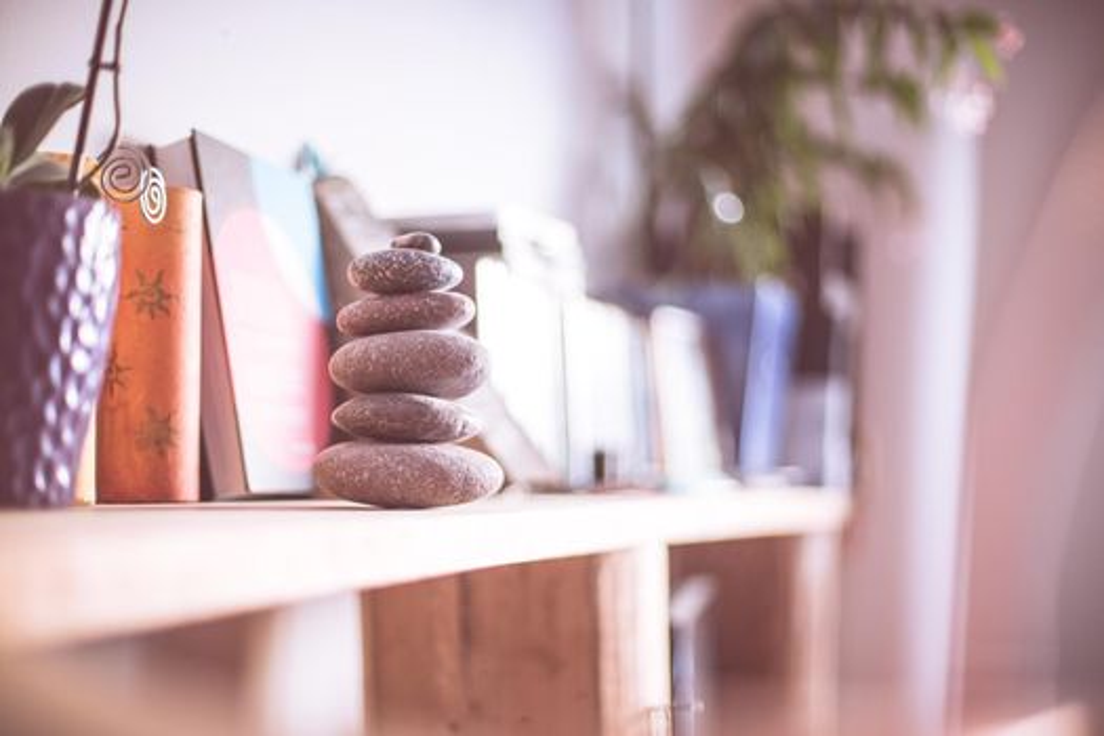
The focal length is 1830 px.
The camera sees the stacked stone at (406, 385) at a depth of 99.8 cm.
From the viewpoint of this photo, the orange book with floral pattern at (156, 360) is 99.9 cm away.
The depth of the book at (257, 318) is 108.5 cm.
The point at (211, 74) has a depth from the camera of 122.9 cm.
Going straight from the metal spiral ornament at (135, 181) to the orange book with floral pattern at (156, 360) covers 9.9 cm.
